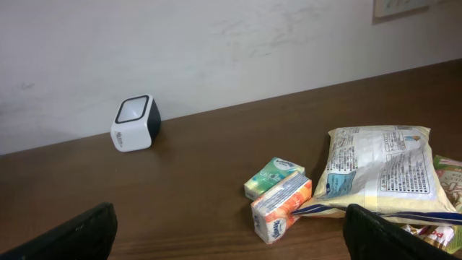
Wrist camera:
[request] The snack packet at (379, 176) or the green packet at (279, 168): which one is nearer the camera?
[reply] the snack packet
